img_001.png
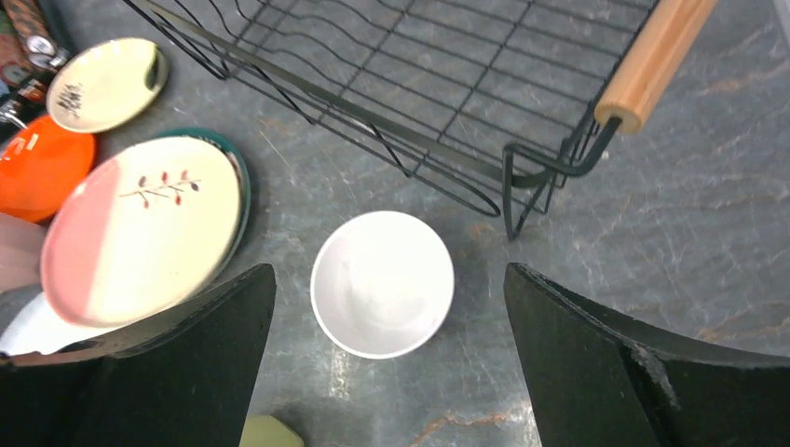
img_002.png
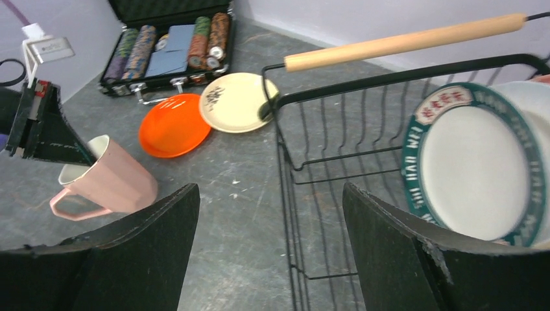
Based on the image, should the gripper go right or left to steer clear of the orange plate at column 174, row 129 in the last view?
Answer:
Right
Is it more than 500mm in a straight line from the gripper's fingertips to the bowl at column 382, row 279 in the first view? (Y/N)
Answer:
N
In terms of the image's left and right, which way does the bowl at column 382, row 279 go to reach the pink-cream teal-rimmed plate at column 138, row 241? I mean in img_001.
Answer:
Left
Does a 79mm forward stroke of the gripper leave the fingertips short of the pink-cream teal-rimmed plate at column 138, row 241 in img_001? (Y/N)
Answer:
Y
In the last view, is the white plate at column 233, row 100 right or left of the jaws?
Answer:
Left
